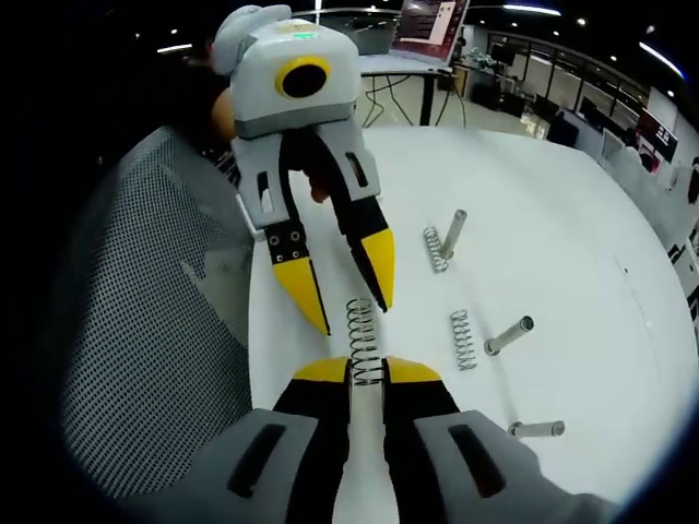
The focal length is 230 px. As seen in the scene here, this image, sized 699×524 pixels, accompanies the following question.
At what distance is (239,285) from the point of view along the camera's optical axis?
0.811 feet

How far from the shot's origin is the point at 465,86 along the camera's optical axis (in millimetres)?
3109

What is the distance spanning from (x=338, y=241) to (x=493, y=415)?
0.231 metres

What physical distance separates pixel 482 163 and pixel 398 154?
166 mm

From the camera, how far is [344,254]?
0.789 feet

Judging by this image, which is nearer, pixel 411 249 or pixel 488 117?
pixel 411 249

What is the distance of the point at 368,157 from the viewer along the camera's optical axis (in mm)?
140

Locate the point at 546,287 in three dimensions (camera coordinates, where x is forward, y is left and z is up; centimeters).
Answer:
(20.2, -21.9, -3.5)

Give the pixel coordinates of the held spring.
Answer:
(365,338)

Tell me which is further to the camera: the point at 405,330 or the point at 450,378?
the point at 405,330

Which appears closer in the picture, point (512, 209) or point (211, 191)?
point (211, 191)

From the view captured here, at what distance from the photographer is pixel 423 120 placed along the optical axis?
2.311 feet

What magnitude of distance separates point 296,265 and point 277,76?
0.098 m

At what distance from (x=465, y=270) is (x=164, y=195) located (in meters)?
0.314

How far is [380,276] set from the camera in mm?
136

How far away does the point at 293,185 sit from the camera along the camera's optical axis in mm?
327

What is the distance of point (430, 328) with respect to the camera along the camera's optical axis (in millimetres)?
187

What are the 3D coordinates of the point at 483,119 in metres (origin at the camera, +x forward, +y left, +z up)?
(2.656, -1.879, 2.083)
